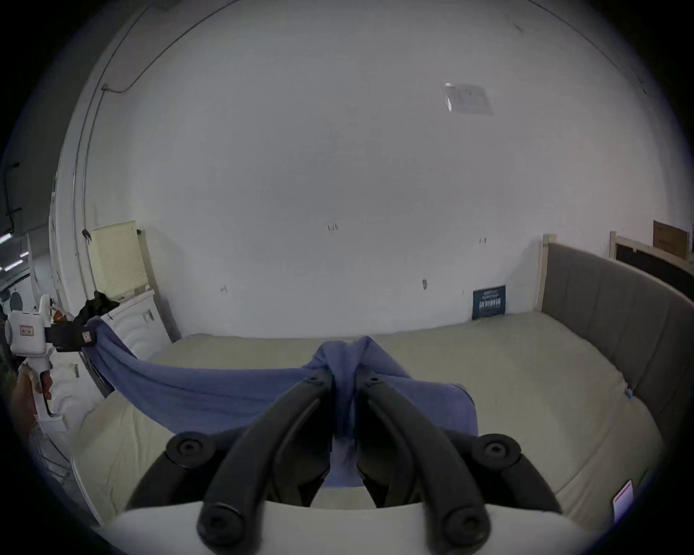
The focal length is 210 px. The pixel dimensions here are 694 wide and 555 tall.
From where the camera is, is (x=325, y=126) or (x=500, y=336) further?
(x=325, y=126)

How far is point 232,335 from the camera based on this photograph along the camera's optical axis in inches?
40.63

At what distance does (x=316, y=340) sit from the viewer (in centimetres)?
88.8

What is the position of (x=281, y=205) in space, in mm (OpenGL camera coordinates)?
(-275, 303, -801)

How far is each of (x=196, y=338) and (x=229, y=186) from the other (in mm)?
908

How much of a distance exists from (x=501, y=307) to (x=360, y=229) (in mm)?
740

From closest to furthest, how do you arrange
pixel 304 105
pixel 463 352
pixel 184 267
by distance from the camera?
pixel 463 352, pixel 304 105, pixel 184 267

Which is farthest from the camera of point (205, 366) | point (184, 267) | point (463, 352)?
point (184, 267)

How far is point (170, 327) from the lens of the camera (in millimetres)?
1117

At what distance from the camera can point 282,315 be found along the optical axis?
0.939 meters

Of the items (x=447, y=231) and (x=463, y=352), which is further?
(x=447, y=231)

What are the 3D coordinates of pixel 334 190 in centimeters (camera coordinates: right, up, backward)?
(-5.1, 34.4, -75.8)

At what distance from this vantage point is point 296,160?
741mm

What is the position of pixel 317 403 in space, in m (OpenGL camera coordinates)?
(-0.013, -0.052, -0.075)

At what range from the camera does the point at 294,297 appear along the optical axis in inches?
35.63

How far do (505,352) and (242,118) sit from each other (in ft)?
4.750

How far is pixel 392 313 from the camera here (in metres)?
0.863

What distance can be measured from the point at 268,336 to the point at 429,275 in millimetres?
829

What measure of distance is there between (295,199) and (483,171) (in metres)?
0.788

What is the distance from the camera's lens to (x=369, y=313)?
0.876 metres

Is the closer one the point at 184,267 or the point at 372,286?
the point at 372,286

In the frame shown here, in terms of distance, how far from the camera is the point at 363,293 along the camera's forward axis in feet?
2.806

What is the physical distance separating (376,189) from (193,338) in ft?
4.289
